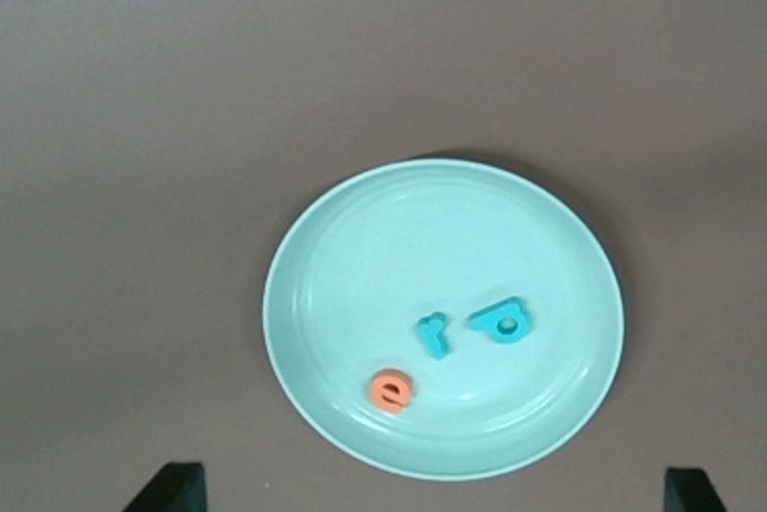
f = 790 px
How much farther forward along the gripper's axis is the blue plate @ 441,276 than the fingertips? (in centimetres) It's 28.1 cm.
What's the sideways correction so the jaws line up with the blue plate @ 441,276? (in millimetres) About 16 mm to the left.
